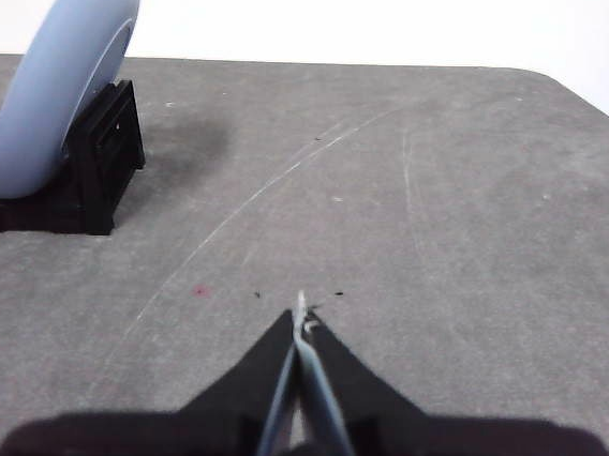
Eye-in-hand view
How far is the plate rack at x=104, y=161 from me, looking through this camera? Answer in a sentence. Measured from the camera, the plate rack at x=104, y=161 is 35.4 cm away.
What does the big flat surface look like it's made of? something like stone or concrete
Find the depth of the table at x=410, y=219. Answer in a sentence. The depth of the table at x=410, y=219 is 39.3 cm.
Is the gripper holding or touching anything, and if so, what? nothing that I can see
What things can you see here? blue plate, black rack, grey tabletop, gripper
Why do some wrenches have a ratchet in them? A ratchet lets you keep turning a bolt by swinging the handle back and forth without lifting the wrench off.
